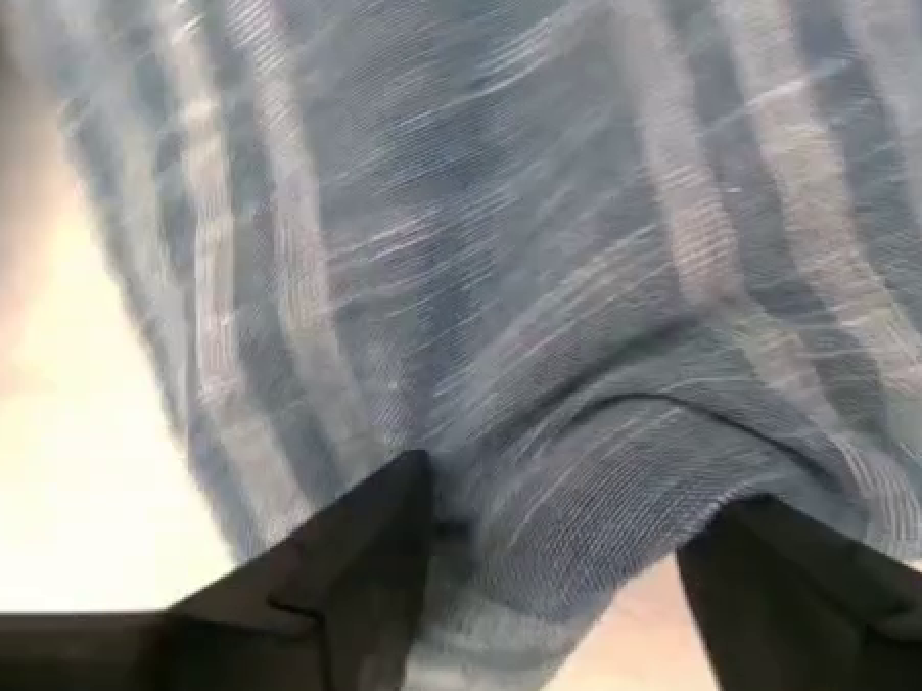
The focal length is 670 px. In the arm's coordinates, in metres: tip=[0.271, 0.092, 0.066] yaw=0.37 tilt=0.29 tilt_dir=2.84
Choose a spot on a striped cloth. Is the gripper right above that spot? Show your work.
Striped cloth: at (679, 254)
Spot straight below the gripper: (552, 484)
Error right in the picture ≈ 0.019 m
Error up in the picture ≈ 0.037 m
Picture right, in the arm's axes = (cos(yaw), sin(yaw)) = (cos(0.37), sin(0.37)) = (0.932, 0.362)
Picture up, in the arm's axes = (-sin(yaw), cos(yaw)) = (-0.362, 0.932)
Move = error right * picture right + error up * picture up = 0.019 * (0.932, 0.362) + 0.037 * (-0.362, 0.932) = (0.004, 0.041) m
New position = tip + move = (0.271, 0.092) + (0.004, 0.041) = (0.275, 0.133) m
Distance to move = sqrt(0.004^2 + 0.041^2) = 0.041 m
Lined up (within 0.02 m)? 0.041 >= 0.02, so no
